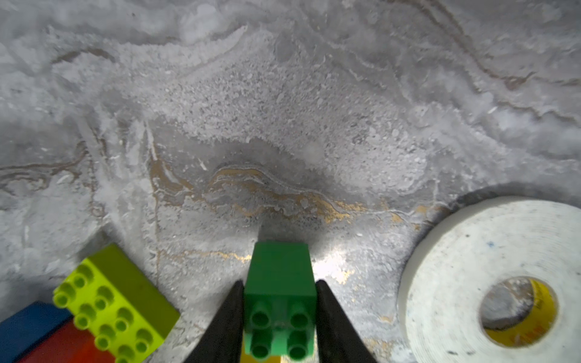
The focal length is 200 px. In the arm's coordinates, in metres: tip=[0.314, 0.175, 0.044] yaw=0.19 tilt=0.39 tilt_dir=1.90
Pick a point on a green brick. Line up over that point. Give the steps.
Green brick: pixel (116, 304)
Going straight down, the gripper lands at: (282, 293)
Offset right in the image ≈ -0.098 m
Offset up in the image ≈ -0.021 m
Image right, in the arm's axes = (cos(yaw), sin(yaw)) = (cos(0.19), sin(0.19)) = (0.982, 0.189)
Image up, in the arm's axes = (-sin(yaw), cos(yaw)) = (-0.189, 0.982)
Move = offset right * image right + offset up * image up = -0.098 * (0.982, 0.189) + (-0.021) * (-0.189, 0.982) = (-0.092, -0.039) m
New position = tip + move = (0.314, 0.175) + (-0.092, -0.039) = (0.222, 0.136) m
Distance to move = sqrt((-0.092)^2 + (-0.039)^2) = 0.100 m
Lined up before moving (within 0.02 m)? 0.100 >= 0.02, so no
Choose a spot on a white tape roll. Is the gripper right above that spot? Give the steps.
White tape roll: pixel (507, 237)
Going straight down, the gripper lands at: (282, 293)
Offset right in the image ≈ 0.120 m
Offset up in the image ≈ 0.020 m
Image right, in the arm's axes = (cos(yaw), sin(yaw)) = (cos(0.19), sin(0.19)) = (0.982, 0.189)
Image up, in the arm's axes = (-sin(yaw), cos(yaw)) = (-0.189, 0.982)
Move = offset right * image right + offset up * image up = 0.120 * (0.982, 0.189) + 0.020 * (-0.189, 0.982) = (0.114, 0.042) m
New position = tip + move = (0.314, 0.175) + (0.114, 0.042) = (0.428, 0.217) m
Distance to move = sqrt(0.114^2 + 0.042^2) = 0.121 m
Lined up (within 0.02 m)? 0.121 >= 0.02, so no
